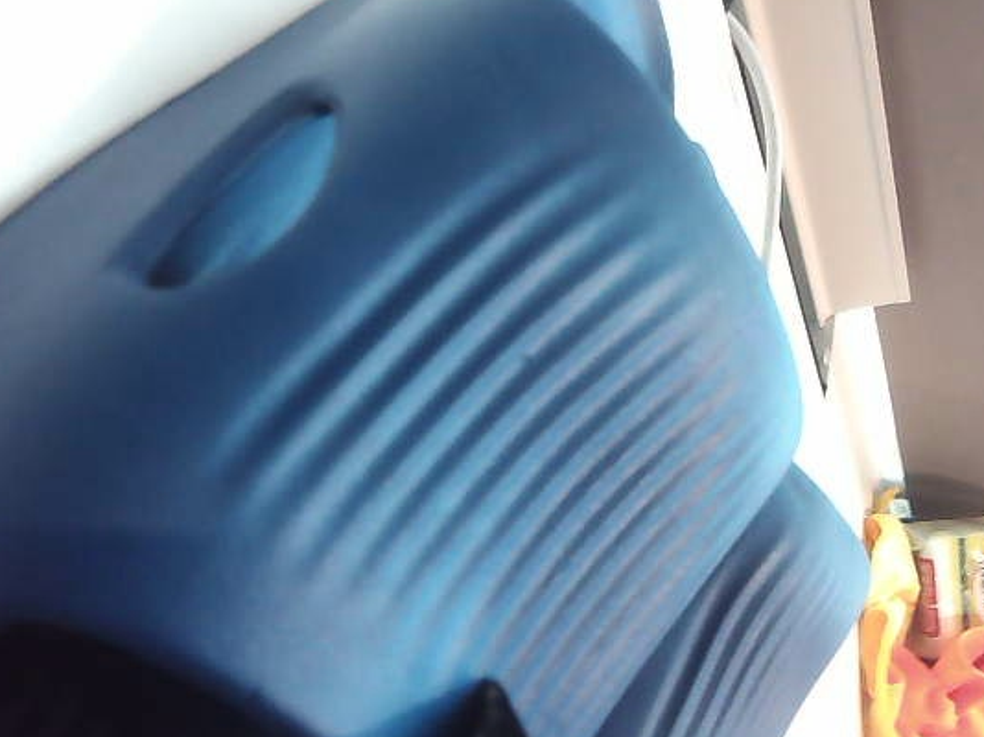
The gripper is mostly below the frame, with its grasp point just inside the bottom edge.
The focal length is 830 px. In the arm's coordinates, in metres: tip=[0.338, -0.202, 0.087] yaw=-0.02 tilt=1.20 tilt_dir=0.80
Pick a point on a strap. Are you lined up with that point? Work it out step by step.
Strap: pixel (500, 356)
Going straight down, the gripper lands at: (404, 710)
Gap right in the picture: about 0.001 m
Gap up in the picture: about 0.041 m
Picture right, in the arm's axes = (cos(yaw), sin(yaw)) = (cos(-0.02), sin(-0.02)) = (1.000, -0.020)
Picture up, in the arm's axes = (-sin(yaw), cos(yaw)) = (0.020, 1.000)
Move = gap right * picture right + gap up * picture up = 0.001 * (1.000, -0.020) + 0.041 * (0.020, 1.000) = (0.002, 0.041) m
Goal = tip + move = (0.338, -0.202) + (0.002, 0.041) = (0.340, -0.161) m
Distance to move = sqrt(0.002^2 + 0.041^2) = 0.041 m
Lined up (within 0.02 m)? 0.041 >= 0.02, so no
